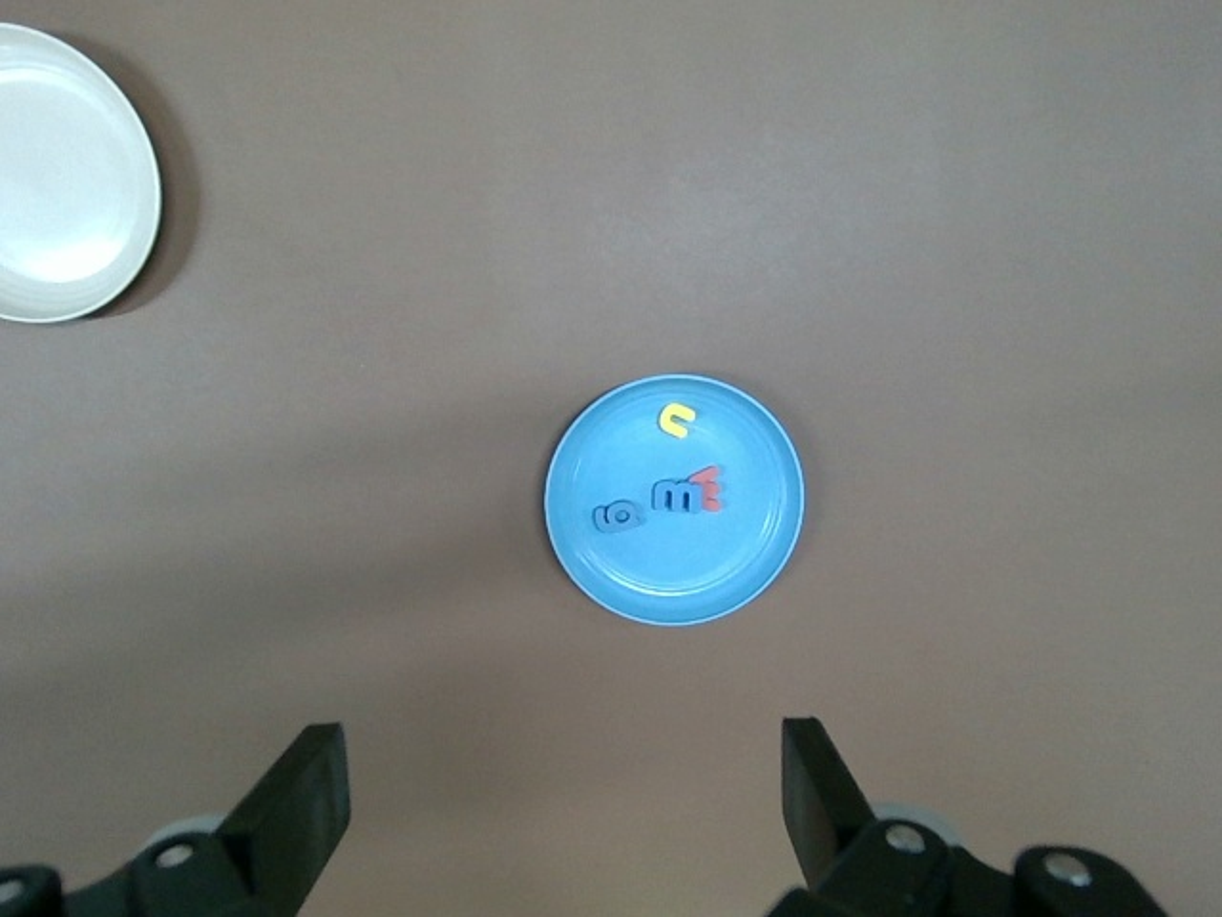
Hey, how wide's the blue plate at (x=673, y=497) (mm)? Roughly 198mm.
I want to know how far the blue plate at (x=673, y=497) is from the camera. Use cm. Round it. Close to 58cm.
